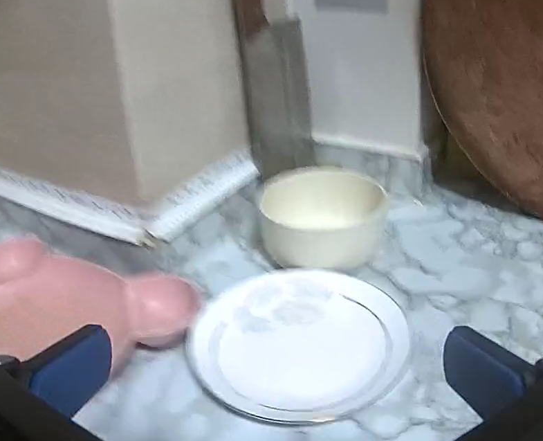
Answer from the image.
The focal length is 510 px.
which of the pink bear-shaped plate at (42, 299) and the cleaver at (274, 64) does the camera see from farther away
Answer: cleaver
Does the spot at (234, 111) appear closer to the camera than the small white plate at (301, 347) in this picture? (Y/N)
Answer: N
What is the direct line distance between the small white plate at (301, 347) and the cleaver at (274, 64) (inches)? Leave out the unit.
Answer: 10.9
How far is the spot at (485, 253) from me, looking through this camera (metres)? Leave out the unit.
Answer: 0.456
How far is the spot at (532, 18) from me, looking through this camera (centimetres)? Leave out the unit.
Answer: 39.6
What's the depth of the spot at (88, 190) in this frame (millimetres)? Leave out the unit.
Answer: 450
